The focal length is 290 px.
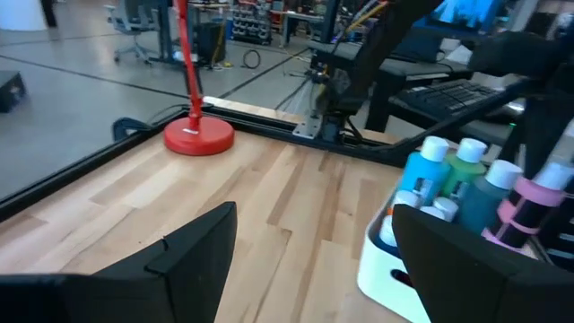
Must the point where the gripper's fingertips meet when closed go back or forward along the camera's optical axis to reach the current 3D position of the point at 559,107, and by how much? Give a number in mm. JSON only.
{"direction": "forward", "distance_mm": 118}

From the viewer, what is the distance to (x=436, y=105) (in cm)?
74.8

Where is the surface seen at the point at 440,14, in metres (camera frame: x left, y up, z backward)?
(-0.422, 0.417, -0.803)

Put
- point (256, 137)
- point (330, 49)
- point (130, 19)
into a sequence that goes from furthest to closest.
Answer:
1. point (130, 19)
2. point (330, 49)
3. point (256, 137)

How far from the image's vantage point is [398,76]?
0.846m

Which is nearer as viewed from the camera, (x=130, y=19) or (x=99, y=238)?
(x=99, y=238)

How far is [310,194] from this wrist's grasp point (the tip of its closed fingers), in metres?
0.405

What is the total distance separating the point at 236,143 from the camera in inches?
25.35

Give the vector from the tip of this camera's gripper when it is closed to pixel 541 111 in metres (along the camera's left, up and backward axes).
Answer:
(-0.197, 0.062, -0.127)

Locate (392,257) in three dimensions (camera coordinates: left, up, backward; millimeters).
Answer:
(-105, -95, -296)

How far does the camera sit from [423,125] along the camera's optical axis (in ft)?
2.645

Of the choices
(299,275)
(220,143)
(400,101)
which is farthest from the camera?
(400,101)

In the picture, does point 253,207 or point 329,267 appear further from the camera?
point 253,207

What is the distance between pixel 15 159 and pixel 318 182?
227.0 cm

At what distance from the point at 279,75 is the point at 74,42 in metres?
3.286

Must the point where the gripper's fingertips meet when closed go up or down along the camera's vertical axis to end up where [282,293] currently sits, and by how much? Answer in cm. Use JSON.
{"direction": "down", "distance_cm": 13.1}

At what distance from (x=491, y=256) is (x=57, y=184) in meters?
0.550

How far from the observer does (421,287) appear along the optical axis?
0.291ft

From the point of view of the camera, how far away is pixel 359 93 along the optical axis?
0.572m

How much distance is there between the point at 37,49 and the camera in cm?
391.9

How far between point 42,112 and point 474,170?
3.194 m

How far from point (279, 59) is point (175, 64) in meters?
1.890

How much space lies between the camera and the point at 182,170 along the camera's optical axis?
52.7 cm

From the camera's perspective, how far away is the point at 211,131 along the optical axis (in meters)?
0.620

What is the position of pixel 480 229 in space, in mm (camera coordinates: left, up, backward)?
(-219, -75, -330)

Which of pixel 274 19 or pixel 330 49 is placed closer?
pixel 330 49

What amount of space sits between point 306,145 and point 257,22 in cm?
562.9
